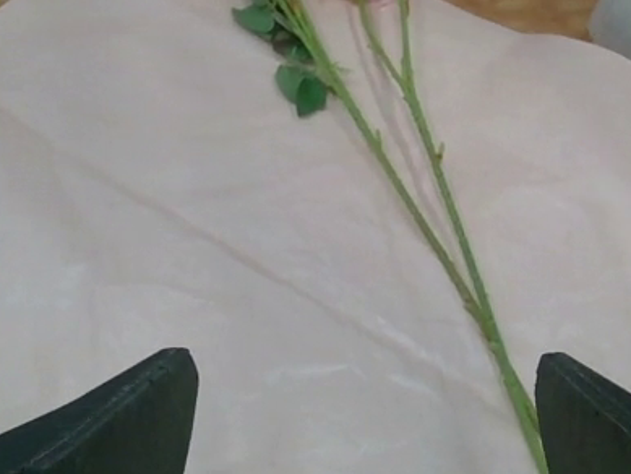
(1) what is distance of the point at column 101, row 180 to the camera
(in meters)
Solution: around 0.406 meters
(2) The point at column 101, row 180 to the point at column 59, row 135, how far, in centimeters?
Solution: around 4.2 centimeters
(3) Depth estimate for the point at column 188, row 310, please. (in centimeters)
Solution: around 36.4 centimeters
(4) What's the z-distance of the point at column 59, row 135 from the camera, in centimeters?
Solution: around 42.1 centimeters
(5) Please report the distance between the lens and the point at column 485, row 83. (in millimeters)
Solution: around 483 millimeters
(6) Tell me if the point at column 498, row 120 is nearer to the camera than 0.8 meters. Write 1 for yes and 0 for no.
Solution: 1
